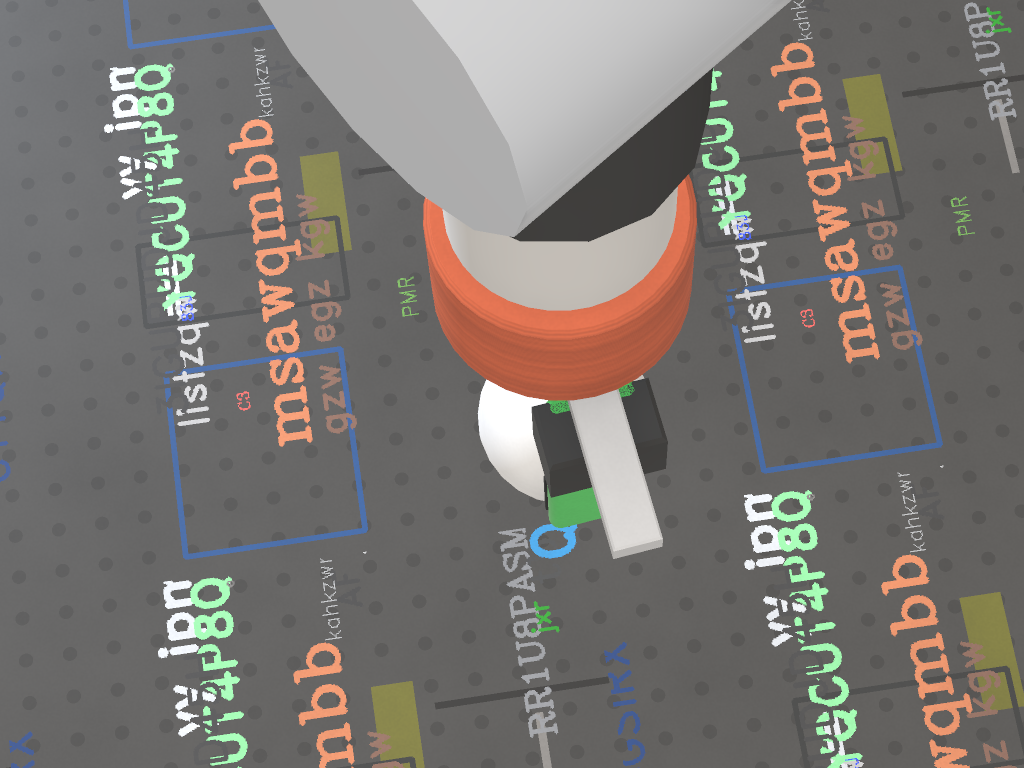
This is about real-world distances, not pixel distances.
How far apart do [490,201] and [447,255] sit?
111 mm

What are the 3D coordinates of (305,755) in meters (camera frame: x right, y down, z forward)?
(-0.059, 0.107, 0.733)

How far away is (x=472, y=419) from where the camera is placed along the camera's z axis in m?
0.771

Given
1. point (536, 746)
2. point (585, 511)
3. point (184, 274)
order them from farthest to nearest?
point (184, 274) → point (536, 746) → point (585, 511)

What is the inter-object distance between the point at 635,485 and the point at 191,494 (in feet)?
0.796

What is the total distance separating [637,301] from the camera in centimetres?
53.1

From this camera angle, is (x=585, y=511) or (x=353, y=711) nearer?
(x=585, y=511)

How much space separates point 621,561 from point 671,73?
1.151 ft

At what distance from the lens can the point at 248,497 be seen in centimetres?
76.3

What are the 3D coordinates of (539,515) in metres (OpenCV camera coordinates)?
(0.008, 0.039, 0.759)

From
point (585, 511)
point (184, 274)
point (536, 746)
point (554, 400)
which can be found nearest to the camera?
point (554, 400)

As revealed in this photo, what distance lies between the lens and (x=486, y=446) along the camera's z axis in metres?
0.641

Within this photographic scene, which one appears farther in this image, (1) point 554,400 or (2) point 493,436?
(2) point 493,436

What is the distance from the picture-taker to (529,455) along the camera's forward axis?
62.9 cm

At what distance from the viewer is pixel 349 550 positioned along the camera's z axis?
2.480ft

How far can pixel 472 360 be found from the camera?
56.0cm

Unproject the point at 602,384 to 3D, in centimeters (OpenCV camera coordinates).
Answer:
(2.0, 0.0, 55.6)

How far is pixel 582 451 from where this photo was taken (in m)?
0.563

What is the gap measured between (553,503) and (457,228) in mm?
120

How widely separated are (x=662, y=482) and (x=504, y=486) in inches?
1.86

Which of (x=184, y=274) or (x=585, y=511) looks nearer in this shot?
(x=585, y=511)

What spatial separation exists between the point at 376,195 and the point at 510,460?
7.39 inches

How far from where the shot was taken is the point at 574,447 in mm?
564
